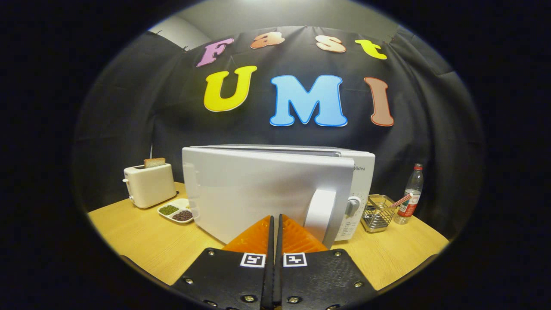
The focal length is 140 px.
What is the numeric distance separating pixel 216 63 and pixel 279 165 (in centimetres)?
93.7

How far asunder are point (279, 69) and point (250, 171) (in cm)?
67.4

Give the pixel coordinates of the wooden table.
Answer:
[147, 245]

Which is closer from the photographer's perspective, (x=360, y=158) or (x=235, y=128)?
(x=360, y=158)

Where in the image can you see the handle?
[319,212]

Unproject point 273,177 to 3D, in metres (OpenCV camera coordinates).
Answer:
(-0.006, 0.021, 0.150)

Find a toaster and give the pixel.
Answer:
(148, 184)

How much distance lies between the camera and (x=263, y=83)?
581 millimetres

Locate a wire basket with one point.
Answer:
(377, 212)

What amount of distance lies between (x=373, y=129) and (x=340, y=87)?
267 mm

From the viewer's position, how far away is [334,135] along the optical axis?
55.7cm

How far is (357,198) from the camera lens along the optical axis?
227 millimetres

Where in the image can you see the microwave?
(339,172)

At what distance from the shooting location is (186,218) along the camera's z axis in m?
0.311

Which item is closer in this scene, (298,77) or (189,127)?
(298,77)

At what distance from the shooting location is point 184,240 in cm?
21.8

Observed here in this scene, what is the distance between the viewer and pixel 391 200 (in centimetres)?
31.3

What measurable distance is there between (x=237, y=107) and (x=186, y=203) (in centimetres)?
52.5

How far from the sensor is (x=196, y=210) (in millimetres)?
250

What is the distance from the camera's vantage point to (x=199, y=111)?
62.9 centimetres

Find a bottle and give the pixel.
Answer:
(413, 190)

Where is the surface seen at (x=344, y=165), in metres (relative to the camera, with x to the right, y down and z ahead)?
(0.063, 0.006, 0.126)

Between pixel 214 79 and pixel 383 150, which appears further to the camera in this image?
pixel 214 79
